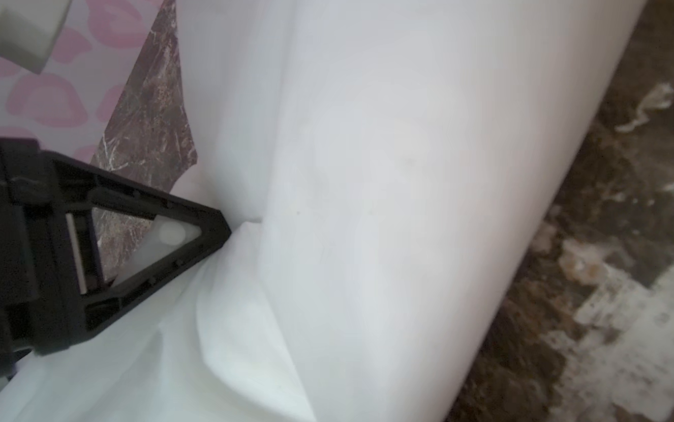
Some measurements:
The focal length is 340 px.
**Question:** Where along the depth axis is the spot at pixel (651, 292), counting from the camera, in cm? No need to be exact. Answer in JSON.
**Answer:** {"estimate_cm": 8}

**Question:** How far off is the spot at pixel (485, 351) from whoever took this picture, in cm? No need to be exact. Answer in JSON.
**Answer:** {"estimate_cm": 10}

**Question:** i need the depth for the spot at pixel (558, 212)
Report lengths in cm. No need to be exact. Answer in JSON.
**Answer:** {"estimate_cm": 10}

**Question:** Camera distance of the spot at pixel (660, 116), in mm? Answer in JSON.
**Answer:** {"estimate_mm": 86}

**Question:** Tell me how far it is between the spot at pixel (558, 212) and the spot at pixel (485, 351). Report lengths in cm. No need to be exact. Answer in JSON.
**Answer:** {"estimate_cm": 4}

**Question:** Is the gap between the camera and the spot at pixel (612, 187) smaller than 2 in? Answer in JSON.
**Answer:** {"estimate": false}

